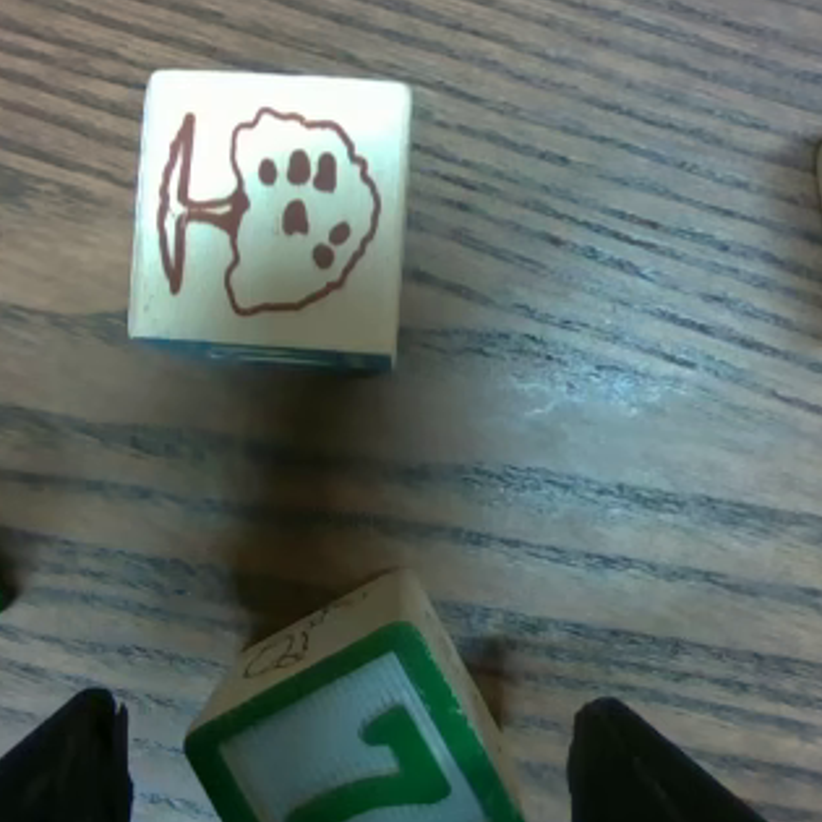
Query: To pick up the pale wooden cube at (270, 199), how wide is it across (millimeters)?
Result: 30
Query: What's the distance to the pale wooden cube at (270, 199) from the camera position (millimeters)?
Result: 93
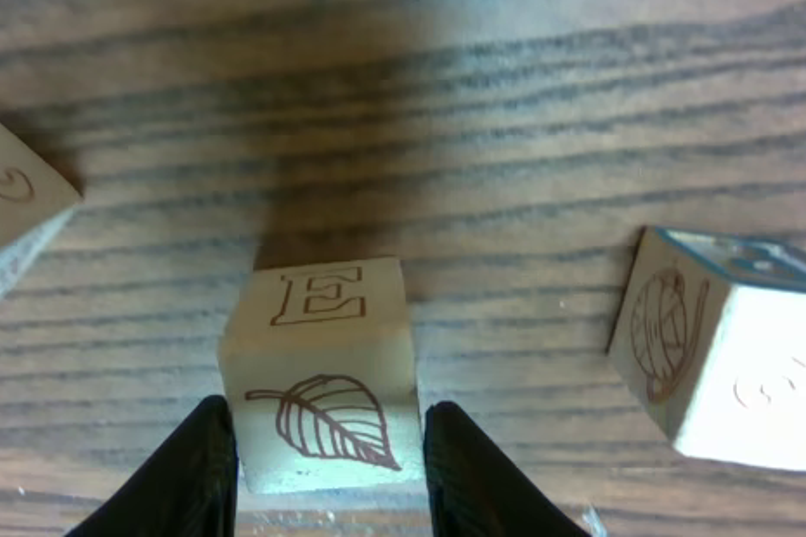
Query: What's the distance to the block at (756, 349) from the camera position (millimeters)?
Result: 85
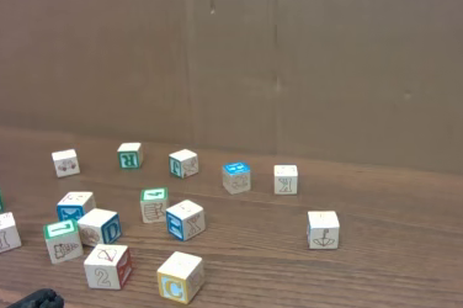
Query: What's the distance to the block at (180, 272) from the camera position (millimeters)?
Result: 341
